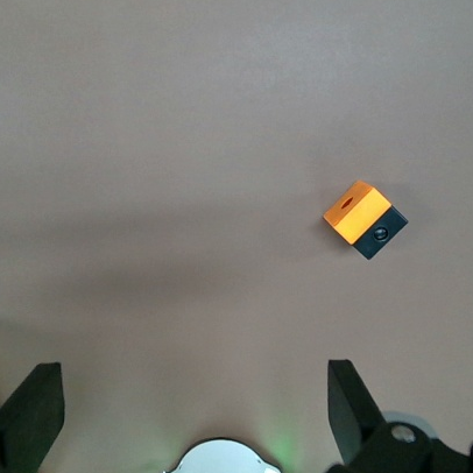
Prompt: Quick sanity check: is the orange cube at (365, 217) closer than 1000 mm to the end effector tips? Return JSON.
Response: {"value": true}

